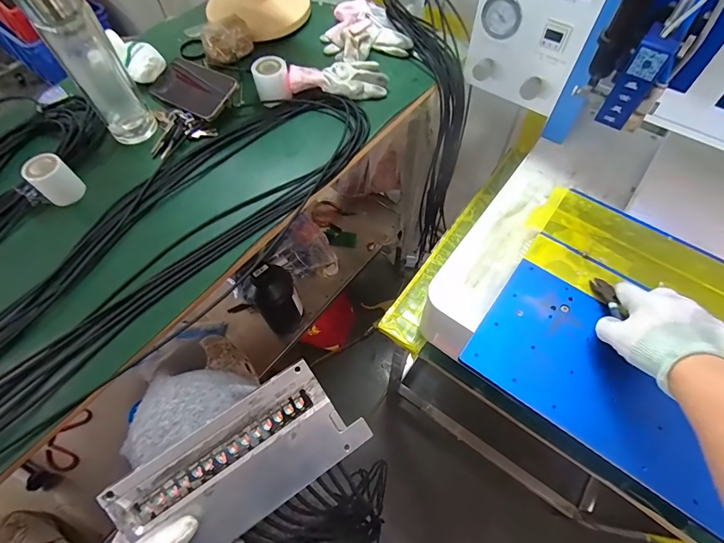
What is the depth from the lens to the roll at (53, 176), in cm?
51.1
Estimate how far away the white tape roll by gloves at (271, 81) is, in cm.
59.5
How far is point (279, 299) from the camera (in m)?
0.772
